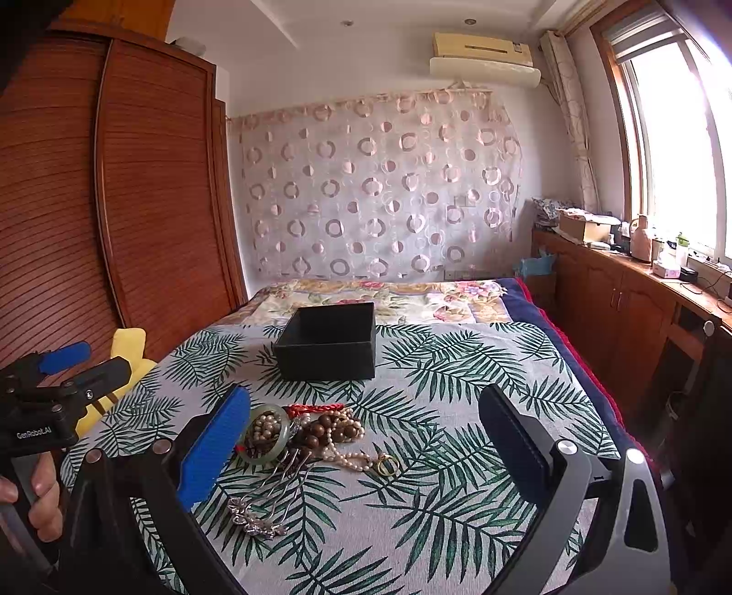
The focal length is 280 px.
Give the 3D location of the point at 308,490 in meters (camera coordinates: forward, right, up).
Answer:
(0.213, -0.051, -0.164)

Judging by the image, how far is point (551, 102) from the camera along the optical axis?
146.6 cm

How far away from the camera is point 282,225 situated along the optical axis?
2222mm

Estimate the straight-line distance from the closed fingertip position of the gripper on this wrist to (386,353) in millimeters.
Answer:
290

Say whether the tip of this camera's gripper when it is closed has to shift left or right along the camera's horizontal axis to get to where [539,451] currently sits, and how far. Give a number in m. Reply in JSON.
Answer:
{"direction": "right", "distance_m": 0.049}

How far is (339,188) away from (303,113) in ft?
2.412

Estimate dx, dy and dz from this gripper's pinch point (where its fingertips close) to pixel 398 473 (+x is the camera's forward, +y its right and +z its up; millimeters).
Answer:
(96, 30, -114)

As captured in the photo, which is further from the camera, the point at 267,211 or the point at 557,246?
the point at 267,211

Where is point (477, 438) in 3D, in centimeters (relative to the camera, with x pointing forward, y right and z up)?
(24.8, 11.5, -13.1)

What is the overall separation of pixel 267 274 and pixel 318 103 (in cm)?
154.3

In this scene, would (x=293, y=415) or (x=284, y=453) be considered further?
(x=293, y=415)

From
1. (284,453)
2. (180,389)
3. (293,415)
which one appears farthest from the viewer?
(180,389)

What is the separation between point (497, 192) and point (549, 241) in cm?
54.6

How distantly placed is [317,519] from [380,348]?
0.281 metres

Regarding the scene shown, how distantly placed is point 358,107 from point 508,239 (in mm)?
1568

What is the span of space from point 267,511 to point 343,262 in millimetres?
2163

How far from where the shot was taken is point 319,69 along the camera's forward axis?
168.5cm

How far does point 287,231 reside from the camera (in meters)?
2.237

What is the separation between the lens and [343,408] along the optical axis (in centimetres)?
29.5

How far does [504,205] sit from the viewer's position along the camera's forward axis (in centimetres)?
189.1

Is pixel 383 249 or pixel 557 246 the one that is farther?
pixel 383 249

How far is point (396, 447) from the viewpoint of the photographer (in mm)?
254

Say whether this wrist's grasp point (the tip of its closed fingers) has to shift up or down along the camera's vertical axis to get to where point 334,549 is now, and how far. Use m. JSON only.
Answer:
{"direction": "down", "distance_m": 0.149}

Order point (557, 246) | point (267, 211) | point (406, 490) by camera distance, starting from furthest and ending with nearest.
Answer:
point (267, 211) → point (557, 246) → point (406, 490)

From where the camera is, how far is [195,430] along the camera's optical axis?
7.3 centimetres

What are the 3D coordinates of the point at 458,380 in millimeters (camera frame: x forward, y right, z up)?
(338, 120, -91)

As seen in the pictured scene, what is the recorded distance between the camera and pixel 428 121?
5.747 feet
